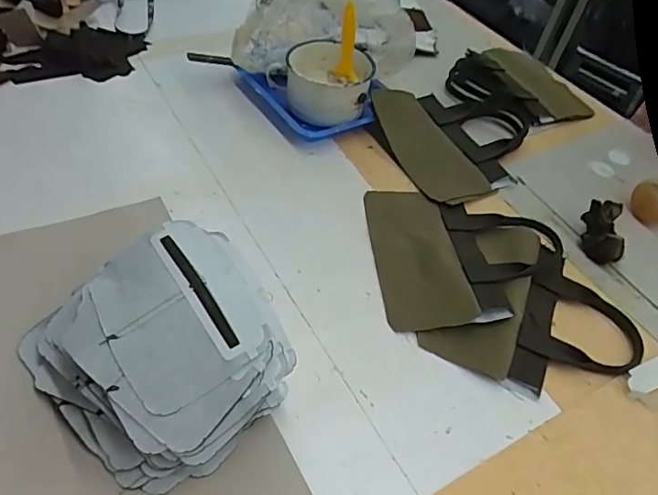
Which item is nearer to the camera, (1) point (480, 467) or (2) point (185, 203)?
(1) point (480, 467)

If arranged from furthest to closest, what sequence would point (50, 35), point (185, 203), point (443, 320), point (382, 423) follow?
1. point (50, 35)
2. point (185, 203)
3. point (443, 320)
4. point (382, 423)

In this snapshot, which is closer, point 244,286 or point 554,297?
point 244,286

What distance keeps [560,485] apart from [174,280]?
0.439 metres

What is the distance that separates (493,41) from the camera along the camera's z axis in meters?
1.025

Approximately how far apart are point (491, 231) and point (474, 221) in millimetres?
29

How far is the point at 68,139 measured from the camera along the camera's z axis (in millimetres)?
829

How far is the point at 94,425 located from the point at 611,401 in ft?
1.800

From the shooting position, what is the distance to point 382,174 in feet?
2.582

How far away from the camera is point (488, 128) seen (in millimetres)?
851

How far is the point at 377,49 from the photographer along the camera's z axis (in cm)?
89.2

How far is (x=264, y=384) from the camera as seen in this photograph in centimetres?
46.4

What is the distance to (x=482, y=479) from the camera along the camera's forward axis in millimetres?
510

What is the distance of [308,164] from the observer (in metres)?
0.810

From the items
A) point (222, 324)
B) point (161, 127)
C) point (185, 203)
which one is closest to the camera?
point (222, 324)

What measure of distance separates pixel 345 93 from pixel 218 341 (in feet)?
1.527

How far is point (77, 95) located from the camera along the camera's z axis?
0.842m

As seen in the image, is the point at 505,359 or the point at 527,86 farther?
the point at 527,86

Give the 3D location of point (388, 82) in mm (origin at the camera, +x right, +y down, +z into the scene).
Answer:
(104, -290, 905)

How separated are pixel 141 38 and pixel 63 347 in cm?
67.6

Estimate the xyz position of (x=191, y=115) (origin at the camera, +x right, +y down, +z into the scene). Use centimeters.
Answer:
(-21.7, -20.9, 81.1)

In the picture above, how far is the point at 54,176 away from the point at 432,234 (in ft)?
2.013

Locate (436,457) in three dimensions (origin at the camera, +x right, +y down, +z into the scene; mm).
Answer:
(110, 215, 521)
